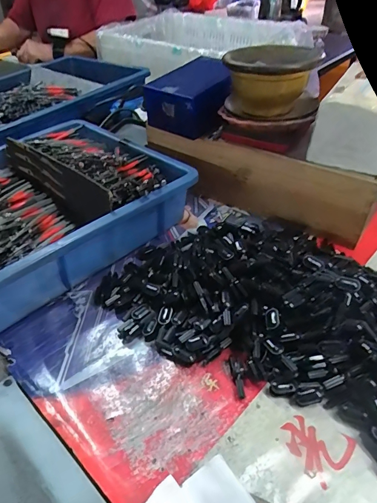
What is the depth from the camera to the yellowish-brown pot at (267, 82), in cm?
46.8
